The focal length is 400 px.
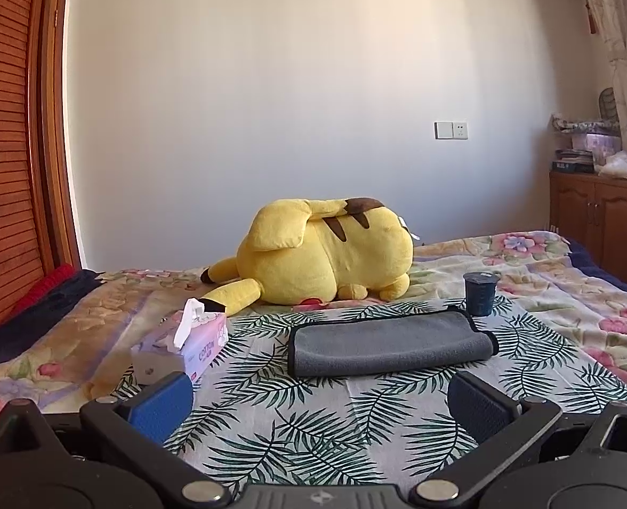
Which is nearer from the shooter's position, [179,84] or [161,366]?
[161,366]

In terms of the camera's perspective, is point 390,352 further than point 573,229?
No

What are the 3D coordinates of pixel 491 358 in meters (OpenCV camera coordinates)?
(0.236, 0.135, 0.477)

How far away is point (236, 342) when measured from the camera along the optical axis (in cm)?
57.8

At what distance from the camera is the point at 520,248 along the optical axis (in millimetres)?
1012

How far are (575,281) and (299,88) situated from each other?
1.326 m

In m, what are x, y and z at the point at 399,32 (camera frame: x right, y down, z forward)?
(0.377, -1.015, 1.568)

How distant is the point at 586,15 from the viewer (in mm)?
1509

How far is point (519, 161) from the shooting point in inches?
67.19

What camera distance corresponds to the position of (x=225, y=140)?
65.08 inches

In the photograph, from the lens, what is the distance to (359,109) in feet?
5.409

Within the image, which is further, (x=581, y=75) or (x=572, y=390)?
(x=581, y=75)

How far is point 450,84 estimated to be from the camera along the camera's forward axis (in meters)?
1.630

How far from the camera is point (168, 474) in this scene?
6.2 cm

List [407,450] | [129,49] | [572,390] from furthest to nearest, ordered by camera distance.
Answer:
[129,49] > [572,390] > [407,450]

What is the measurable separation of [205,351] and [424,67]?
1615mm

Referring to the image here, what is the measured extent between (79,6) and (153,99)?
2.431 ft

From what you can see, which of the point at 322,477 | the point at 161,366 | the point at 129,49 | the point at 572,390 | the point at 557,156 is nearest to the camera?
the point at 322,477

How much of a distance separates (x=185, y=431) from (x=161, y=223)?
150.0 centimetres

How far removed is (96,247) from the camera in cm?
173.4

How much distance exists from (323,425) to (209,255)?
1.484m

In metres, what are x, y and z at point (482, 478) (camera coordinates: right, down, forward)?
(0.030, 0.040, 0.059)

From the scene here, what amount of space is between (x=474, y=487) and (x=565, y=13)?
2398 mm
